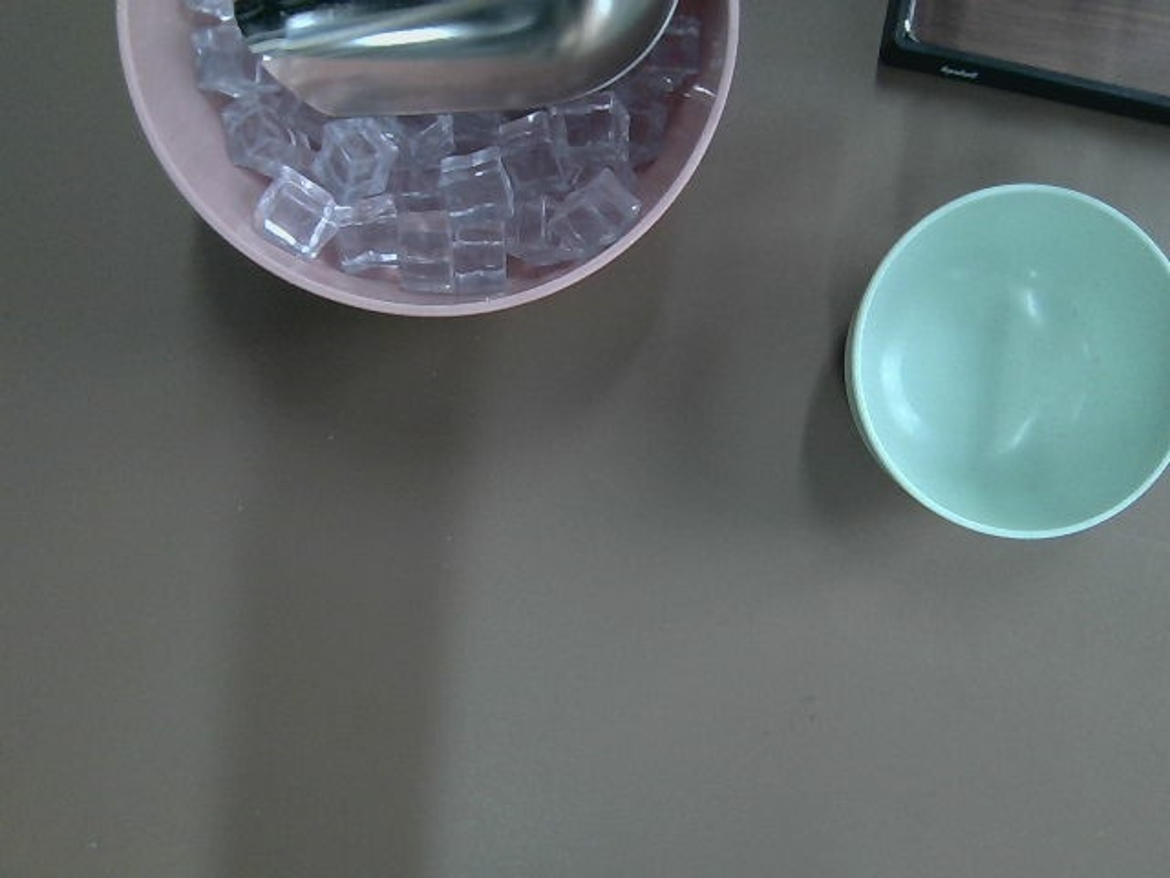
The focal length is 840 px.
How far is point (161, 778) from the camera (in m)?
0.362
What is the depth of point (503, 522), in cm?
36.9
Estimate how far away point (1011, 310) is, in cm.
36.9
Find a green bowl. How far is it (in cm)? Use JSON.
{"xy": [1010, 355], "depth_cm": 37.1}
